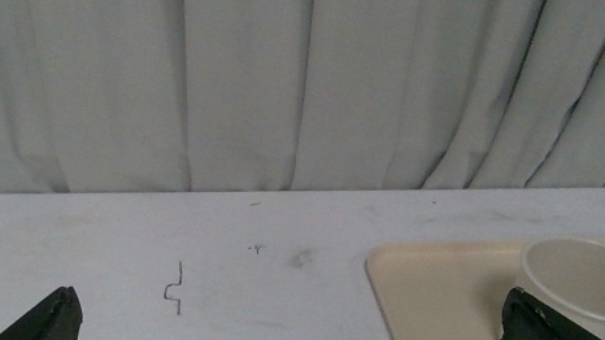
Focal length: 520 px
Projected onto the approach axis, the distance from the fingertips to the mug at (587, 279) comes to 0.234 m.
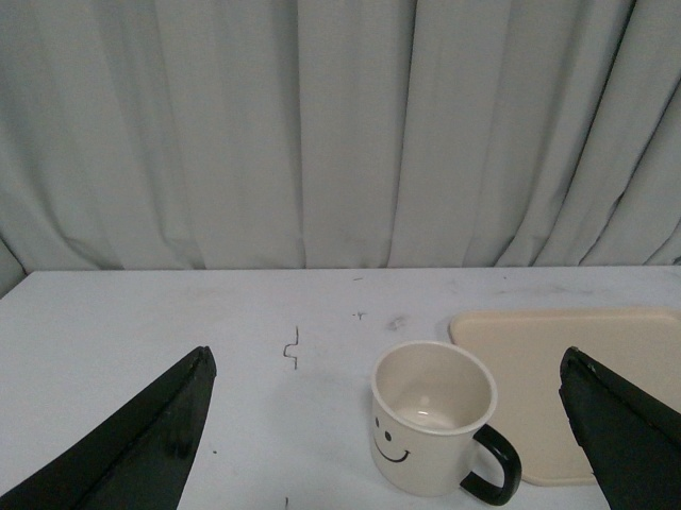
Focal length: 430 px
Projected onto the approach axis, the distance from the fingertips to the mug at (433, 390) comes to 0.203 m.
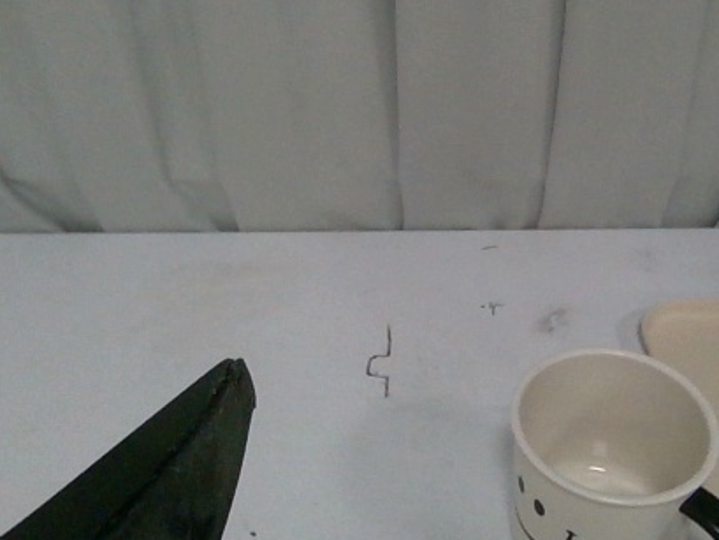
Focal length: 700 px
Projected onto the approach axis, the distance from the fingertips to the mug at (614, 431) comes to 0.204 m.
